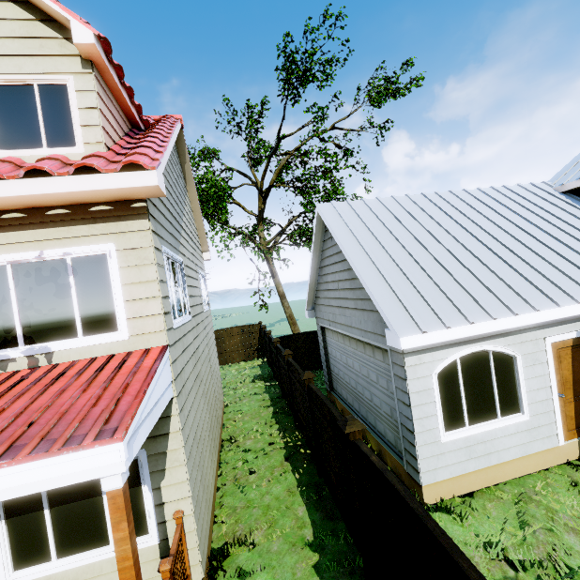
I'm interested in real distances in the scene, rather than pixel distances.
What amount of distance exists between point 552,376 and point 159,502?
24.9 feet

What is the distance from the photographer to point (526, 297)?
571 cm

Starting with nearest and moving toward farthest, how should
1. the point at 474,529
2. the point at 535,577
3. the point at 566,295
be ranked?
the point at 535,577 < the point at 474,529 < the point at 566,295

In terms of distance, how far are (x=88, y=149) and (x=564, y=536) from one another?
30.5 feet

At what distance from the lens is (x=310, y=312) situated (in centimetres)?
1144

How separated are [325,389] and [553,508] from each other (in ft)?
26.1

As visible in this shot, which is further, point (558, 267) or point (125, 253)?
point (558, 267)

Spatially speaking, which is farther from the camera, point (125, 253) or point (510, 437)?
point (510, 437)

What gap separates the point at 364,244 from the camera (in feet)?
22.7

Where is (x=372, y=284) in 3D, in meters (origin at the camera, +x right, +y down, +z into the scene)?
(1.64, -0.11, 5.98)

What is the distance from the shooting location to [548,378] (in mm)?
6123

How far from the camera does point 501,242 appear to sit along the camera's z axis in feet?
23.3

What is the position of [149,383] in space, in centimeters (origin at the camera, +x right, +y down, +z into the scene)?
(-156, 104, 336)

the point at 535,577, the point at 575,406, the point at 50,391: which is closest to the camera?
the point at 50,391

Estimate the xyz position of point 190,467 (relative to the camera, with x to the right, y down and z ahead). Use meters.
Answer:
(-1.54, 2.75, 4.66)

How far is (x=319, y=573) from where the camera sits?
185 inches

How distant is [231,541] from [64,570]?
2511mm

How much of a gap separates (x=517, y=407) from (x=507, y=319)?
6.77 ft

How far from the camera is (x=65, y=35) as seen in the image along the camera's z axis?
425 centimetres

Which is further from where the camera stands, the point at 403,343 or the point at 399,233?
the point at 399,233

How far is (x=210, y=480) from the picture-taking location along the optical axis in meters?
6.33

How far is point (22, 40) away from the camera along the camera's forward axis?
417cm

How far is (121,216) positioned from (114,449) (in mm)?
3206
